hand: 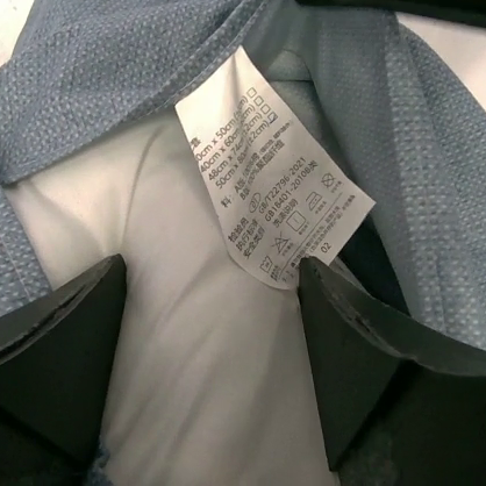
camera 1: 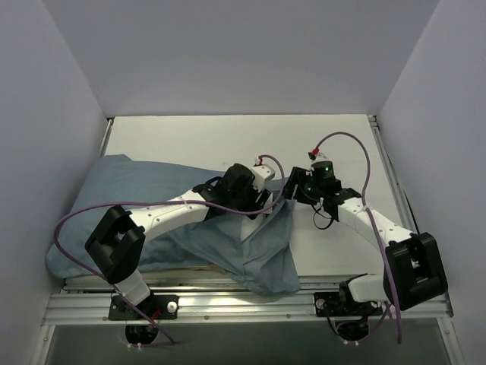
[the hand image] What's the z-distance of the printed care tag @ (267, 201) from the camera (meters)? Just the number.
0.143
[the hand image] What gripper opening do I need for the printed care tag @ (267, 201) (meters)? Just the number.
0.039
